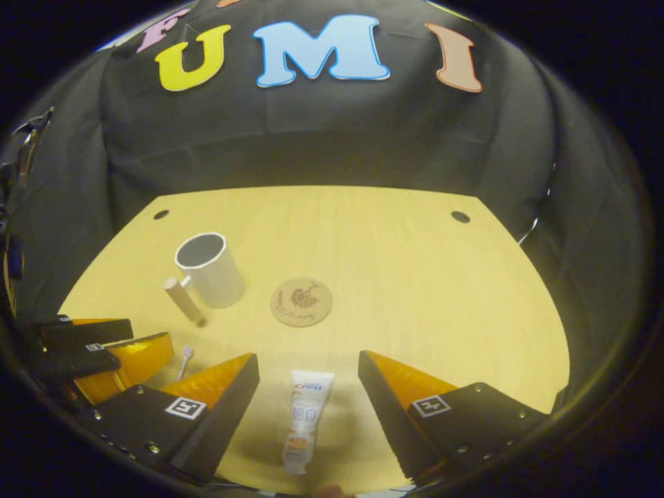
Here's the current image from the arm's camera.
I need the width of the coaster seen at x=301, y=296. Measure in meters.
About 0.089 m
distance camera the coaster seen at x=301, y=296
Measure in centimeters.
About 32.2 cm
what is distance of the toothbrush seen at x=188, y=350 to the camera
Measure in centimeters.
About 24.1 cm
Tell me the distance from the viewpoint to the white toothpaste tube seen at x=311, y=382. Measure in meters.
About 0.212 m
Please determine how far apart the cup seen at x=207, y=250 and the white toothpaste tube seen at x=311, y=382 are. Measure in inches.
About 9.9 in
